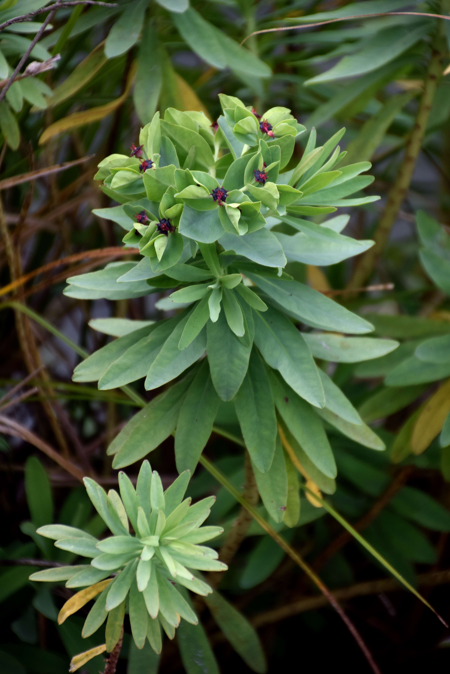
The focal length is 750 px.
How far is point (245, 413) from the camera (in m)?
0.328
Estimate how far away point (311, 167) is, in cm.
31.0
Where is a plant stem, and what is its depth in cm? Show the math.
Pixel: (404, 170)
Edge pixels: (353, 289), (442, 38)
Apparent size = sqrt((442 - 353)^2 + (289 - 38)^2) = 266 px
Real size ≈ 16.2 cm
Distance from the camera = focal length * real size / apparent size = 750 * 16.2 / 266 = 45.7 cm
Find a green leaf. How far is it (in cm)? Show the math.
Pixel: (374, 52)
Edge pixels: (307, 84), (428, 23)
Apparent size = sqrt((428 - 307)^2 + (84 - 23)^2) = 136 px
Real size ≈ 7.6 cm
Distance from the camera = focal length * real size / apparent size = 750 * 7.6 / 136 = 41.9 cm
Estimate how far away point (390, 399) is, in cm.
41.9
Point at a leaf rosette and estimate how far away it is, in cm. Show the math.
Pixel: (233, 290)
Edge pixels: (223, 94), (276, 519)
Apparent size = sqrt((276 - 223)^2 + (519 - 94)^2) = 428 px
Real size ≈ 18.0 cm
Distance from the camera = focal length * real size / apparent size = 750 * 18.0 / 428 = 31.5 cm
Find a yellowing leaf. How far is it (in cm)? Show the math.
Pixel: (88, 113)
Edge pixels: (39, 143), (135, 73)
Apparent size = sqrt((135 - 39)^2 + (143 - 73)^2) = 119 px
Real size ≈ 6.4 cm
Distance from the camera = focal length * real size / apparent size = 750 * 6.4 / 119 = 40.3 cm
